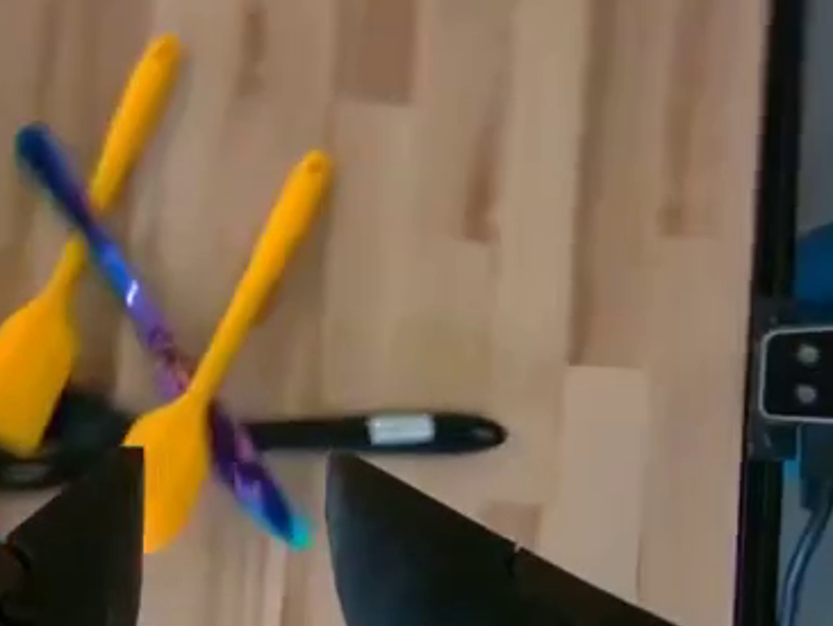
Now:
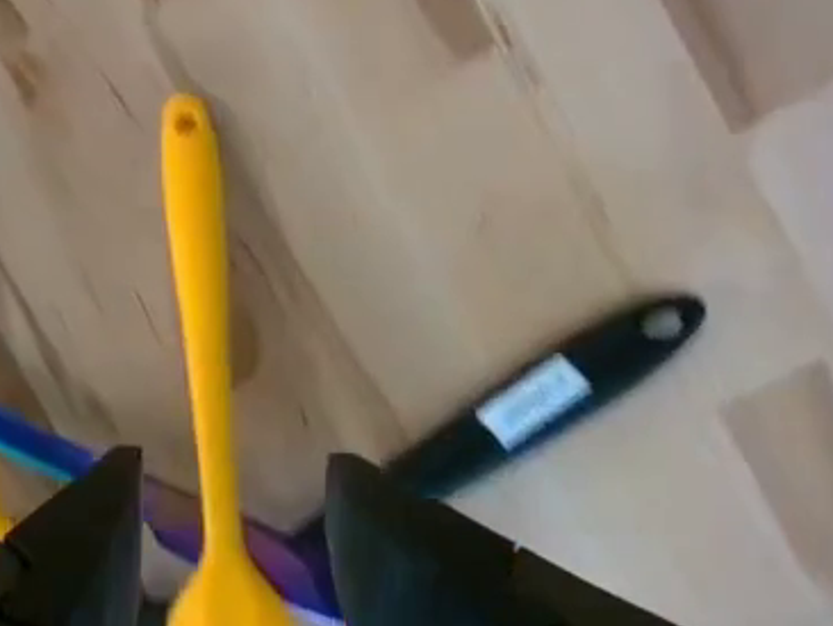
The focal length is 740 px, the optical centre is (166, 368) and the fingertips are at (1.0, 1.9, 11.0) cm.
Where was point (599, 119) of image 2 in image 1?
[513, 313]
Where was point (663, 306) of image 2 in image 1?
[488, 426]
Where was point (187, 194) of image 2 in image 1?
[294, 203]
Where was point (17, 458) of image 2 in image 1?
[101, 282]
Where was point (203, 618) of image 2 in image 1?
[160, 434]
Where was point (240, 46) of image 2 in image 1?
[366, 150]
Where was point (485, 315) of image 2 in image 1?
[400, 373]
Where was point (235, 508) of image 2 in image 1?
[212, 388]
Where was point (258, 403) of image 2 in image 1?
[256, 342]
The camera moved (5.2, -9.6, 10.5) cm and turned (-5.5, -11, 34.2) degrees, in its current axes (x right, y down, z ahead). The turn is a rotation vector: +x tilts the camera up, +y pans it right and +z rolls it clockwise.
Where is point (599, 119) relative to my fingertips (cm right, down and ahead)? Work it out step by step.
In image 1: (513, 313)
Lens distortion: small
Corrected for the turn = (513, 313) rotated by (5.5, 11, -34.2) degrees = (578, -23)
Shift in y = -23 - 119 = -142 px
Pixels from centre = -23 - 368 = -391 px
Depth = (focal length * move down - pixels from centre * move ahead) / shift = (740 * (-9.6) - (-391) * 10.5) / (-142) = (-7104 - (-4105.5)) / (-142) = -2998.5 / (-142) = 21.1 cm
Right of the camera ≈ 12.5 cm
Down from the camera ≈ -7.2 cm
Offset = (right, down, depth) - fingertips = (12.5, -7.2, 21.1) - (1.0, 1.9, 11.0) = (11.5, -9.1, 10.1) cm
Between the fingers? no
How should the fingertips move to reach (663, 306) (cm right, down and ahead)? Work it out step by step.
In image 1: (488, 426)
Lens distortion: small
Corrected for the turn = (488, 426) rotated by (5.5, 11, -34.2) degrees = (622, 103)
Shift in y = 103 - 306 = -203 px
Pixels from centre = 103 - 368 = -265 px
Depth = (focal length * move down - pixels from centre * move ahead) / shift = (740 * (-9.6) - (-265) * 10.5) / (-203) = (-7104 - (-2782.5)) / (-203) = -4321.5 / (-203) = 21.3 cm
Right of the camera ≈ 14.5 cm
Down from the camera ≈ -1.8 cm
Offset = (right, down, depth) - fingertips = (14.5, -1.8, 21.3) - (1.0, 1.9, 11.0) = (13.5, -3.7, 10.3) cm
Between the fingers? no
